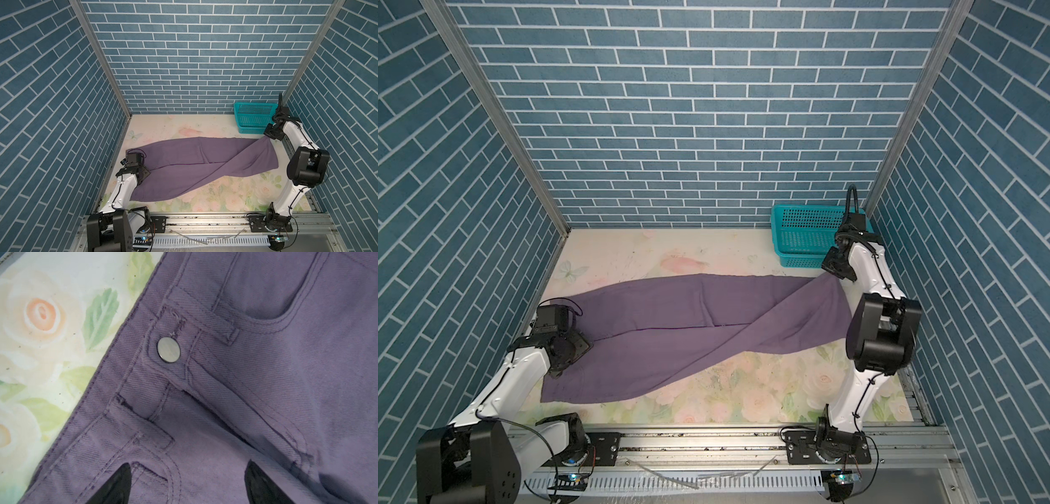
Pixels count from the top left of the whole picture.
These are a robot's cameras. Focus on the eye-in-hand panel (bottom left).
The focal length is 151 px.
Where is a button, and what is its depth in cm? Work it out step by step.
Pixel: (168, 350)
Opposite edges: (168, 337), (168, 362)
Size in the image = 362 - 337 = 25 px
Real size ≈ 2.0 cm
Depth = focal length * real size / size in the image = 151 * 2.0 / 25 = 12.1 cm
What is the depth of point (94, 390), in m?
0.122
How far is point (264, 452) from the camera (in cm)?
12.8
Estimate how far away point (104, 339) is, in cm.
12.2
